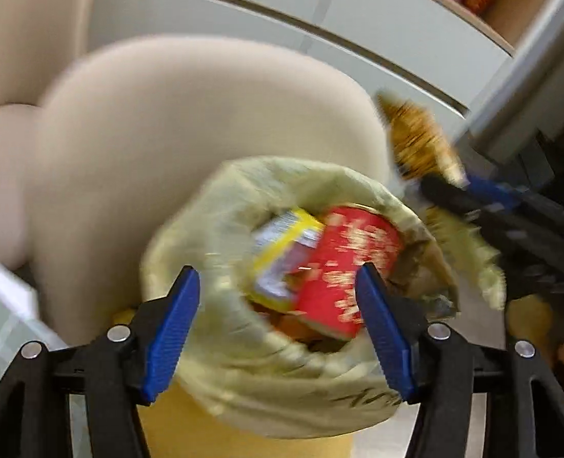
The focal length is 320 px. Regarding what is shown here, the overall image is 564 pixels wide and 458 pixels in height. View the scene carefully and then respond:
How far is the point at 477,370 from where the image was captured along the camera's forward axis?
66mm

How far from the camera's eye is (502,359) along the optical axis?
0.219 ft

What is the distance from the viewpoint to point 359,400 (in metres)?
0.18

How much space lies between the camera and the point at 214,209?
22.0 cm

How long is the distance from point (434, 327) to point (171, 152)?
0.752 ft

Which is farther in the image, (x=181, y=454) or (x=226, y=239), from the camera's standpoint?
(x=181, y=454)

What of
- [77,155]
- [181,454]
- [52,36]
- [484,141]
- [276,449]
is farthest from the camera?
[484,141]

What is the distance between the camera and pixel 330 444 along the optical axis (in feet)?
1.26

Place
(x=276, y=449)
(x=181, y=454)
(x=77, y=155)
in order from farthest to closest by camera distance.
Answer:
(x=276, y=449) > (x=181, y=454) > (x=77, y=155)

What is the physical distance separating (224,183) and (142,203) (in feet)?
0.26

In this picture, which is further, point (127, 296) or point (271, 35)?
point (271, 35)

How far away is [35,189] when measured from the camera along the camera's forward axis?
0.19 meters

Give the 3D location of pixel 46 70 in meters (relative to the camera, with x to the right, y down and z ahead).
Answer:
(-0.541, -0.343, 0.501)

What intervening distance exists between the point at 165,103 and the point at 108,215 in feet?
0.36

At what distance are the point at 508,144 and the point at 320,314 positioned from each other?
2593 millimetres

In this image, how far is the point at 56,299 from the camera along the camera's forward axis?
0.868ft

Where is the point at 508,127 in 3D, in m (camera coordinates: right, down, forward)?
(1.749, -0.716, 1.861)

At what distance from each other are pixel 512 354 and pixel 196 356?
21.0 centimetres

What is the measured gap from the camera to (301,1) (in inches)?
20.04

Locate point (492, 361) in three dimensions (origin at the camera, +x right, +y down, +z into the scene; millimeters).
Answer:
(58, 39, 68)

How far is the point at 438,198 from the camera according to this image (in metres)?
0.16

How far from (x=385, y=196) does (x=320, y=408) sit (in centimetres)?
20.9

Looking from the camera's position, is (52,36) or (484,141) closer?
(52,36)
